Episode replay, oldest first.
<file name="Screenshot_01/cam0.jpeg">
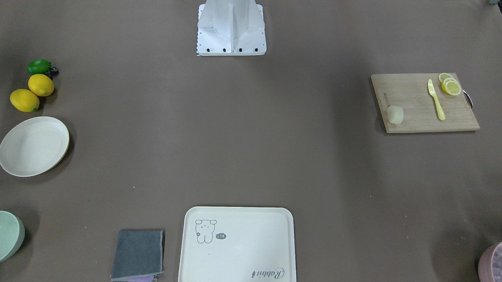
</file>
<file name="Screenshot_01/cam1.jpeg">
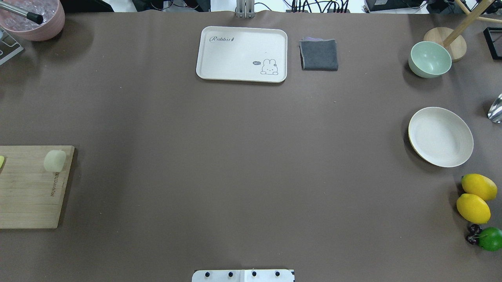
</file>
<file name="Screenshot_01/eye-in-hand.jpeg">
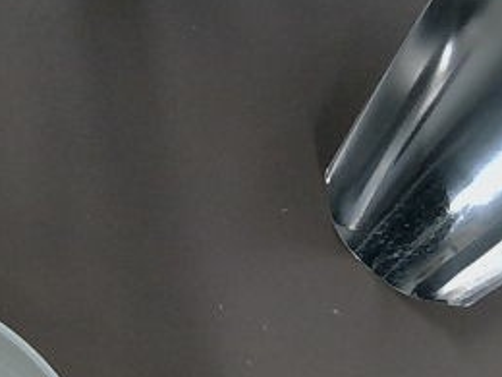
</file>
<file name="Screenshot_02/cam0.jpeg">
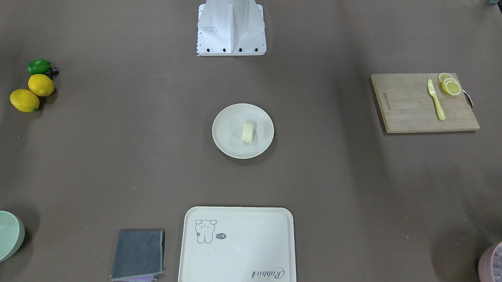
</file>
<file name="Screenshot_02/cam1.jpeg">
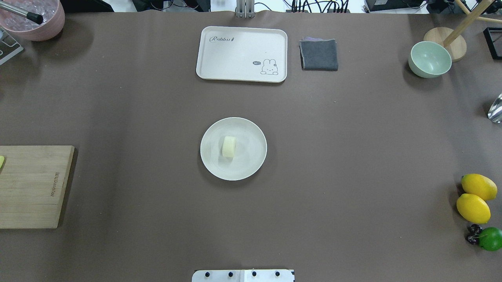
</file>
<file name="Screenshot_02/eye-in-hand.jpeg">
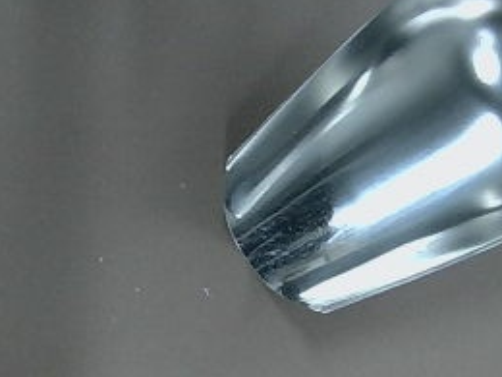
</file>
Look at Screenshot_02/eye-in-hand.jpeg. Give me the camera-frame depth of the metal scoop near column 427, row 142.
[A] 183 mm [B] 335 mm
B
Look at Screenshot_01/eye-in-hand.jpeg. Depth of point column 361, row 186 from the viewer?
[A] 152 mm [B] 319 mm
B
